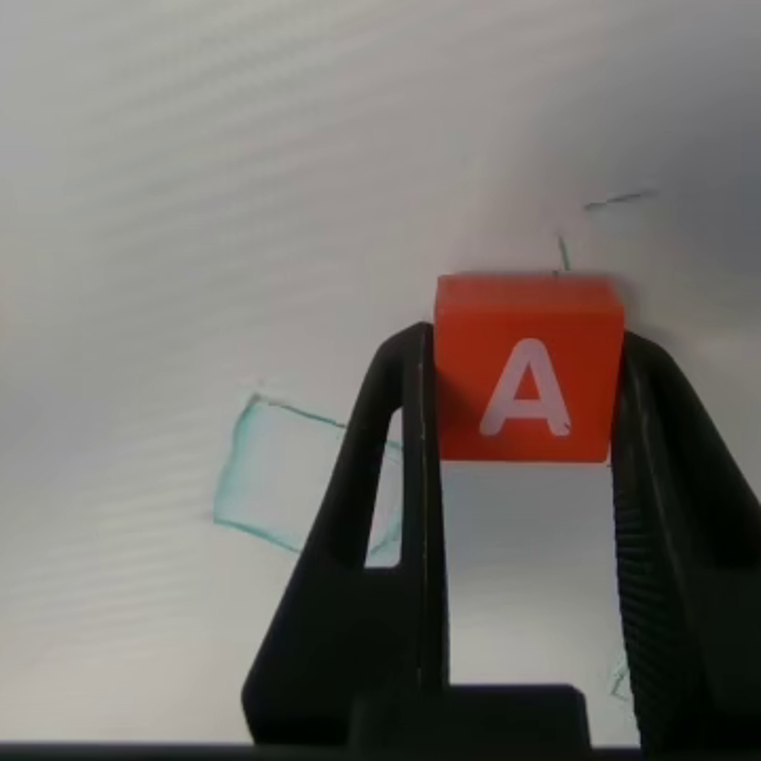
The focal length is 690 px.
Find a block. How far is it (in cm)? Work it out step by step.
Position in the image: (529, 328)
Edges: (436, 365), (617, 368)
Size in pixels = √((617 − 436)² + (368 − 365)²) = 181 px
Actual size ≈ 3.0 cm
Distance = focal length × actual size ÷ size in pixels = 690 × 3.0 ÷ 181 = 11.4 cm
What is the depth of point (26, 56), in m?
0.114
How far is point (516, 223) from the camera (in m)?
0.121
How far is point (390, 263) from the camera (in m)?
0.126
